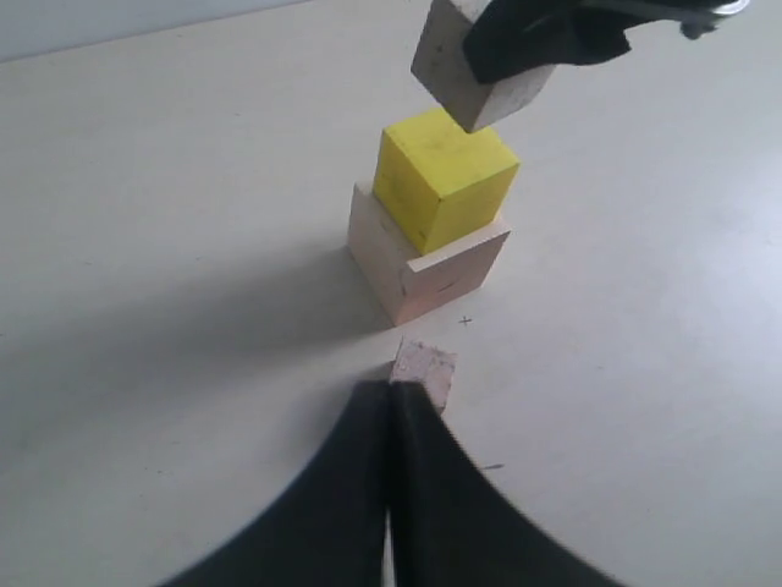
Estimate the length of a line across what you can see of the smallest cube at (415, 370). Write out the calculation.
Actual span ≈ 3.9 cm
Endpoints: (394, 363), (451, 384)
Span in the image = √((451 − 394)² + (384 − 363)²) = 61 px
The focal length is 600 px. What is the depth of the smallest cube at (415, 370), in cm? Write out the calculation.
Depth = focal length × actual span ÷ span in the image = 600 × 3.9 ÷ 61 = 38.4 cm
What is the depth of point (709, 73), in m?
0.643
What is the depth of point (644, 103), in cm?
60.7
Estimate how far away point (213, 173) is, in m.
0.495
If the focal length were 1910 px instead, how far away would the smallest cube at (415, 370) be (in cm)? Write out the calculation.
Depth = focal length × actual span ÷ span in the image = 1910 × 3.9 ÷ 61 = 122.1 cm
